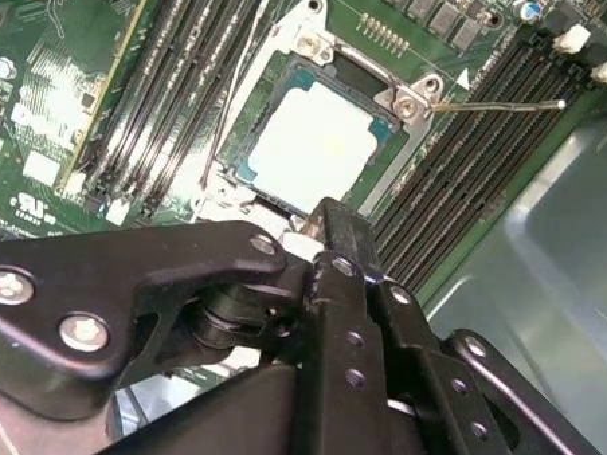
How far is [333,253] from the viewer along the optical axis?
4.94 inches

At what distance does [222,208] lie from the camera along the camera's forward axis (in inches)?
9.24

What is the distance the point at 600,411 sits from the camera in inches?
6.02

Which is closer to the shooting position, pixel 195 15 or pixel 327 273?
pixel 327 273

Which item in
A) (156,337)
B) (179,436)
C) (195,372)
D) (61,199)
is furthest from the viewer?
(195,372)

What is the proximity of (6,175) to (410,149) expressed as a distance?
0.579 ft

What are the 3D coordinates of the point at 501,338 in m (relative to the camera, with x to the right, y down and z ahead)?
(0.078, 0.044, 0.208)

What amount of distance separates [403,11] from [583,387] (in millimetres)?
149

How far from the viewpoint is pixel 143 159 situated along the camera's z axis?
22.7 centimetres

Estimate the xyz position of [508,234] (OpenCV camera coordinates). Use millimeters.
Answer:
(92, 3, 238)

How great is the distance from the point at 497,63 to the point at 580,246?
0.262 feet

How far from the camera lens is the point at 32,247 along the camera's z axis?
0.253ft

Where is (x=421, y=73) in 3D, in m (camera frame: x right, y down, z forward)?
(0.047, -0.062, 0.219)

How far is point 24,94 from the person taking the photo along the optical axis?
21.8 cm

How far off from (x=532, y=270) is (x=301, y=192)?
0.329 ft

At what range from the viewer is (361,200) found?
9.45 inches

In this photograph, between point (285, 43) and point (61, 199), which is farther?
point (61, 199)

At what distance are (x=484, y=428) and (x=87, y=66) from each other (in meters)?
0.199

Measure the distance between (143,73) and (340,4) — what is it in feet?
0.267

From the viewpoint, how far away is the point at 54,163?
23.1 centimetres

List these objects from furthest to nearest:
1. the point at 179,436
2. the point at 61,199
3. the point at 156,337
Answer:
the point at 61,199, the point at 156,337, the point at 179,436

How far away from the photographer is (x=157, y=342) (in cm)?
9.9
